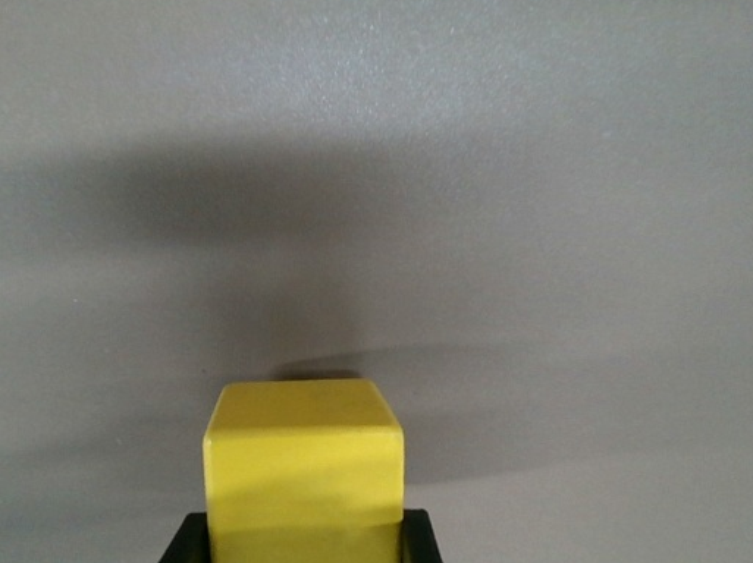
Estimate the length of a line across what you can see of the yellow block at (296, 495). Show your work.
Actual span ≈ 4.8 cm
Endpoints: (207, 499), (403, 491)
Span in pixels = sqrt((403 - 207)^2 + (499 - 491)^2) = 196 px
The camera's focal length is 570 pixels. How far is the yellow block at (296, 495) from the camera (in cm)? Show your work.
Depth = focal length * actual span / span in pixels = 570 * 4.8 / 196 = 14.0 cm
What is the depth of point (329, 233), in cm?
18.8
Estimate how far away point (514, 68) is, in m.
0.173
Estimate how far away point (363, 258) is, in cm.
19.1
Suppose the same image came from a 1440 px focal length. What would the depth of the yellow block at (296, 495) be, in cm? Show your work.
Depth = focal length * actual span / span in pixels = 1440 * 4.8 / 196 = 35.3 cm
